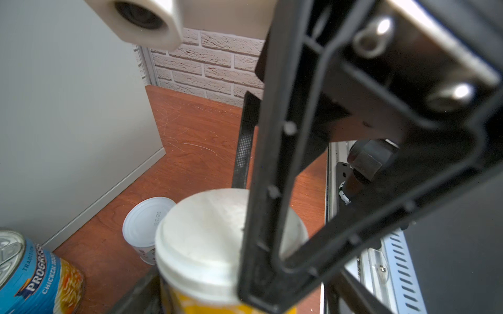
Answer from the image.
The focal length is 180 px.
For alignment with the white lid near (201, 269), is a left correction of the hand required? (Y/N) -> Y
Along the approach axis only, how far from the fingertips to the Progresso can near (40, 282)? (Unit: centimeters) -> 5.3 cm or so.
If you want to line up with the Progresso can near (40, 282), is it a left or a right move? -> Left, as far as I can tell.
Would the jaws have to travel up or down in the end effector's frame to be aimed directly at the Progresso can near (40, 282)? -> Go down.
